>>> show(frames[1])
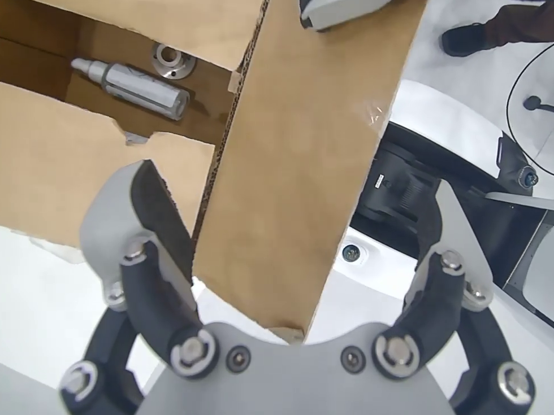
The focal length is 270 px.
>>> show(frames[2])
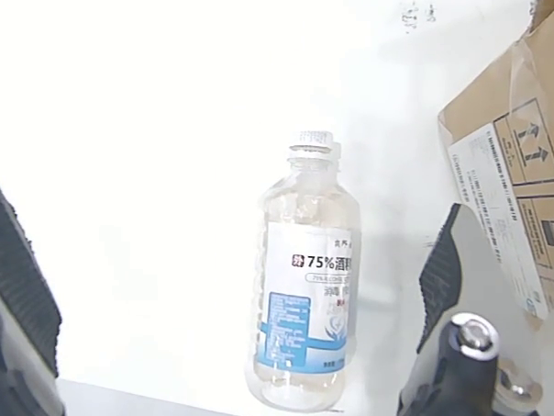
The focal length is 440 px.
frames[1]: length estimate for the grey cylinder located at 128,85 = 145 millimetres
